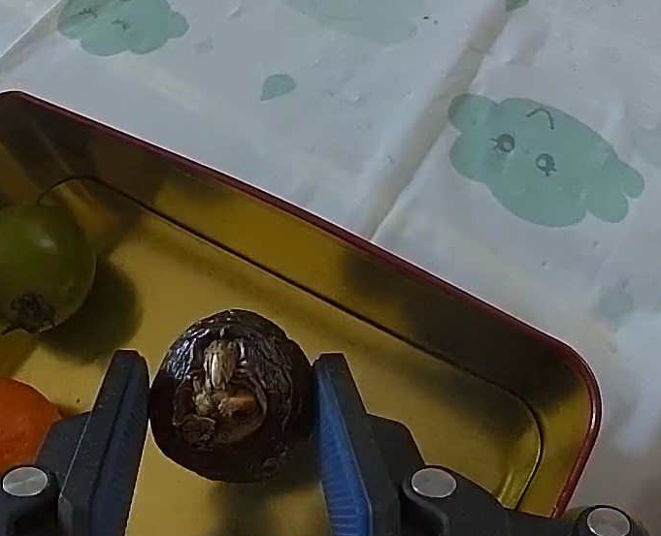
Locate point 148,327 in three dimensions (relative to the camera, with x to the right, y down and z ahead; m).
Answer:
(-0.052, 0.017, 0.165)

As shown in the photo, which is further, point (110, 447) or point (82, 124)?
point (82, 124)

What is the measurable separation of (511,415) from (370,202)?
0.07 meters

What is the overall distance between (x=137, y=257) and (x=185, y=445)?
80mm

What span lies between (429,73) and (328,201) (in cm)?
6.1

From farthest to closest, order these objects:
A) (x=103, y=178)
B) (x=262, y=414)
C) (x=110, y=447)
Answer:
(x=103, y=178) > (x=262, y=414) > (x=110, y=447)

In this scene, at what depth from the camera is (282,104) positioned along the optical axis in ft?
0.64

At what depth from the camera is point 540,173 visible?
0.576 ft

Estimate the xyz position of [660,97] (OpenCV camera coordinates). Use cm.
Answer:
(12.0, -5.6, 18.4)

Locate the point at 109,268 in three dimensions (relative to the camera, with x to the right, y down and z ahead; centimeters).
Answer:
(-6.7, 0.1, 17.3)

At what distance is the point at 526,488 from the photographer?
134mm

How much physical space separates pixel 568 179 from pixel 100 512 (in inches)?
6.18

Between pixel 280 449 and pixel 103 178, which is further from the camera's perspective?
pixel 103 178

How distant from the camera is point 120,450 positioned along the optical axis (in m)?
0.09

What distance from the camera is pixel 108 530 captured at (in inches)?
3.01

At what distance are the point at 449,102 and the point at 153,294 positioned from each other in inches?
4.43

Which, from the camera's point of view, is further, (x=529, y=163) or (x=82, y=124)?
(x=529, y=163)

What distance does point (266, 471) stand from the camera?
0.12 meters

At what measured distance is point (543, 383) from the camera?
0.402 feet

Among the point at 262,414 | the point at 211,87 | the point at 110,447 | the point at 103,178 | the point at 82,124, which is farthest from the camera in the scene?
the point at 211,87

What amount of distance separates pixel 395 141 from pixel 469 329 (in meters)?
0.08

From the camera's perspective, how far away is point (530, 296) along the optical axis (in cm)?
16.0

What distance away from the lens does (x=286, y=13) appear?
21.5 cm
